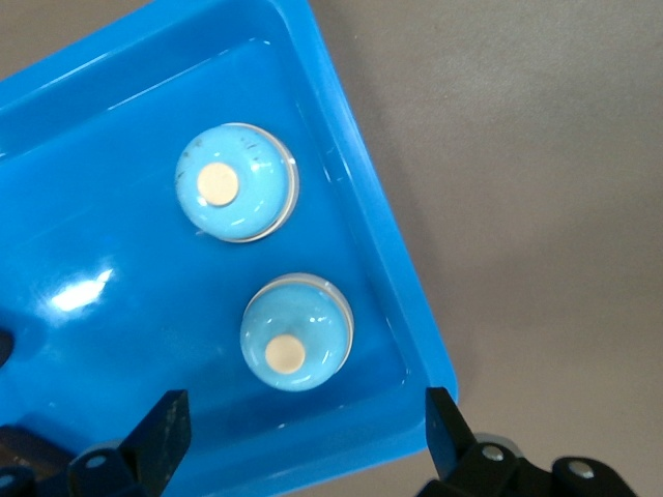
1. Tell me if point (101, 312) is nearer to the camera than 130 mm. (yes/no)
No
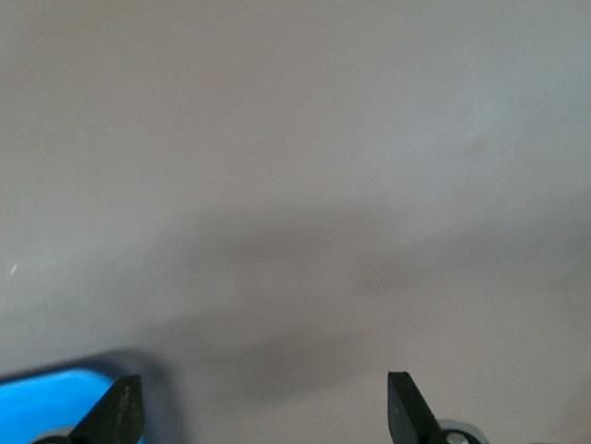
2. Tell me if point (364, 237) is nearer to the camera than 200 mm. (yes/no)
No
